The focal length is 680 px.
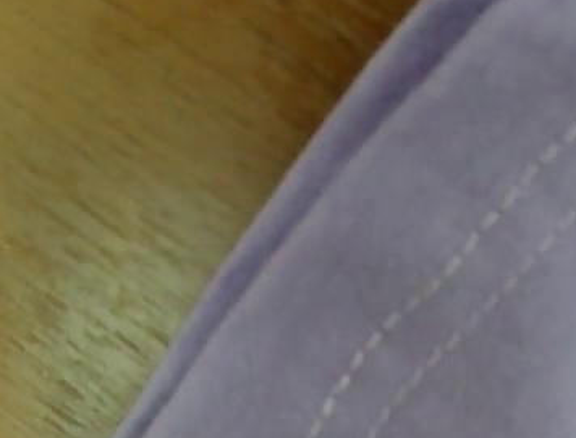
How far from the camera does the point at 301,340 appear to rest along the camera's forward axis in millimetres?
74

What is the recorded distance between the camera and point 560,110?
0.209ft

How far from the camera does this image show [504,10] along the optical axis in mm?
63

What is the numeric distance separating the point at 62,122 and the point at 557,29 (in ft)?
0.174

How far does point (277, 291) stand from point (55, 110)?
0.032 metres

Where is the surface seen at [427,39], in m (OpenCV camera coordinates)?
(0.013, -0.018, 0.065)

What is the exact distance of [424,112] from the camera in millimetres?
66

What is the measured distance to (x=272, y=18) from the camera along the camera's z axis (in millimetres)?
67

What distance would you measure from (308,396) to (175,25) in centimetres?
4.3

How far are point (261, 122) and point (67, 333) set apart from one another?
0.036 meters

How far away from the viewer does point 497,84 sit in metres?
0.064

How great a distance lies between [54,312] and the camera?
3.14 inches

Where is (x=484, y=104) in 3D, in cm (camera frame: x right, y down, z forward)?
(1.9, -1.2, 6.5)

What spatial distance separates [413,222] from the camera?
0.069 meters

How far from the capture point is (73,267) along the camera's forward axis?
7.8 cm

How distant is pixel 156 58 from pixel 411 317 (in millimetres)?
39

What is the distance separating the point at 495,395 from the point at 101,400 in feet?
0.160

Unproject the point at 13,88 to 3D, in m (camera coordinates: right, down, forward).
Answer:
(-0.032, -0.016, 0.072)
